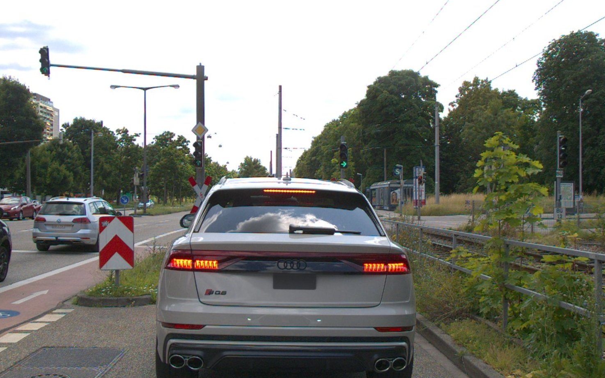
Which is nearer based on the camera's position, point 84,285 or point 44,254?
point 84,285

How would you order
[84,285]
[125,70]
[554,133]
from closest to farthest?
1. [84,285]
2. [125,70]
3. [554,133]

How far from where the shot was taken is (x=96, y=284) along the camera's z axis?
11593 mm

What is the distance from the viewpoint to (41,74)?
21.7 metres

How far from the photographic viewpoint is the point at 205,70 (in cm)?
2222

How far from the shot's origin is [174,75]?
2221 centimetres

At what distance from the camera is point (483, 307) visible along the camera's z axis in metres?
7.71

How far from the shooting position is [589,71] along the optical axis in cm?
6902

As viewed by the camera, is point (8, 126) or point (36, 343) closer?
point (36, 343)

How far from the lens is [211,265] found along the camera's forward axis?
4567mm

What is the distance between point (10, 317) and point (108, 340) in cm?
222

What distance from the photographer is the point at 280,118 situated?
5759 centimetres

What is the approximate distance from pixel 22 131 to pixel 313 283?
60.2 meters

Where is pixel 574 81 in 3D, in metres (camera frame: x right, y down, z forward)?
(28.20, -10.62, 69.33)

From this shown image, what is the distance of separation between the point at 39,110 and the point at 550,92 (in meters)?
52.0

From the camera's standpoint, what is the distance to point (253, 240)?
14.8 feet

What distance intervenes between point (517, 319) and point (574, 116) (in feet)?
226

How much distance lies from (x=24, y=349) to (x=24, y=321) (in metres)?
1.70

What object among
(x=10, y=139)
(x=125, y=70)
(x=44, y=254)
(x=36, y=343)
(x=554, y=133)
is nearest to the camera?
(x=36, y=343)

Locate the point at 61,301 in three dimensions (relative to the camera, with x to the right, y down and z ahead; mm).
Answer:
(-3496, 1559, 9592)

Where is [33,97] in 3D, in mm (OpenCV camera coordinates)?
(-25635, -8299, 63013)

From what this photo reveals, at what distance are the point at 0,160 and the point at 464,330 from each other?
59.3 meters

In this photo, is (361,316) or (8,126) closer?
(361,316)
